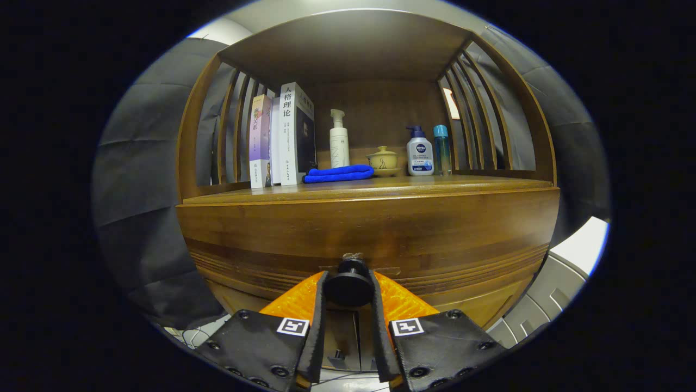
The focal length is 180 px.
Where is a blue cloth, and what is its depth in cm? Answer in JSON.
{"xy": [359, 172], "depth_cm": 34.2}
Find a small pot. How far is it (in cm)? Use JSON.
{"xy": [383, 159], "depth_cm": 39.2}
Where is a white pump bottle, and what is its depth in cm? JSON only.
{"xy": [339, 132], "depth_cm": 38.1}
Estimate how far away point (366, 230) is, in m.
0.147
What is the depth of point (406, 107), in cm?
44.2
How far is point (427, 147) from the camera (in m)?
0.376
